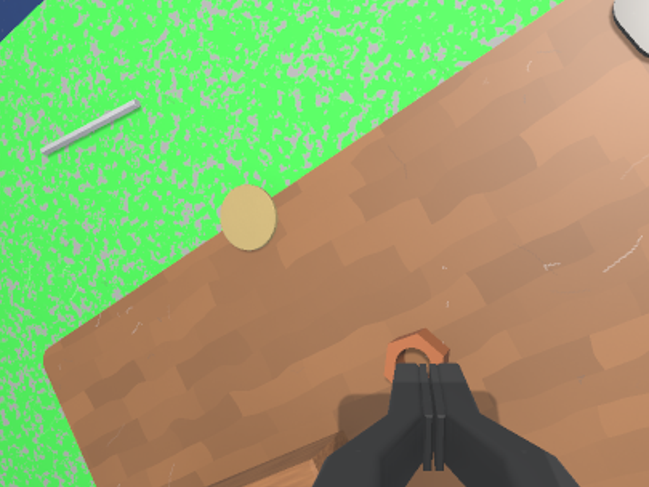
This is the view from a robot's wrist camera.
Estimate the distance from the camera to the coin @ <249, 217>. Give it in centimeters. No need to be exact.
19 cm.
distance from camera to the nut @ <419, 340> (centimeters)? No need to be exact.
15 cm.
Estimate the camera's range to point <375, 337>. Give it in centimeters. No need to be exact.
17 cm.
